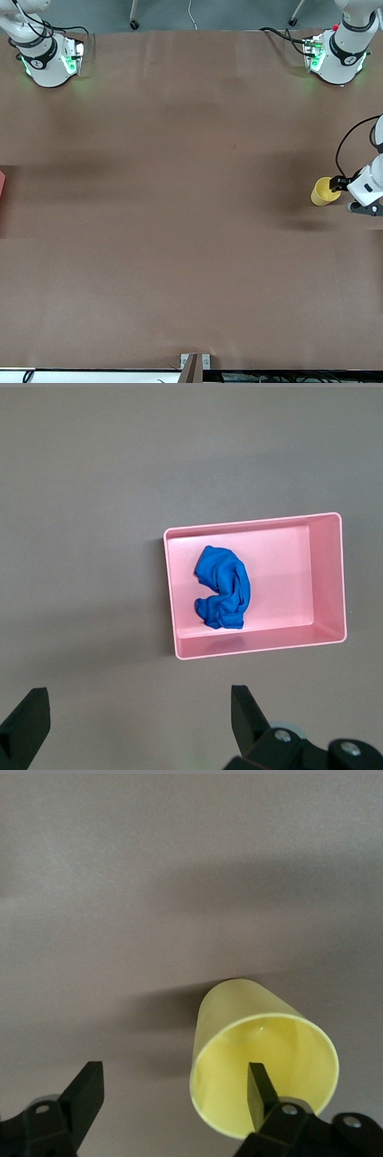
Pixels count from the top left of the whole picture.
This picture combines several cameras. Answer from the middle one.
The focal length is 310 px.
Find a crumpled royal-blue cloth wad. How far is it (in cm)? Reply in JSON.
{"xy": [223, 586], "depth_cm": 60.8}
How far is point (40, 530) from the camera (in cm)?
63.5
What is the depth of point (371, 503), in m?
0.638
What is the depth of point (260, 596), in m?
0.655
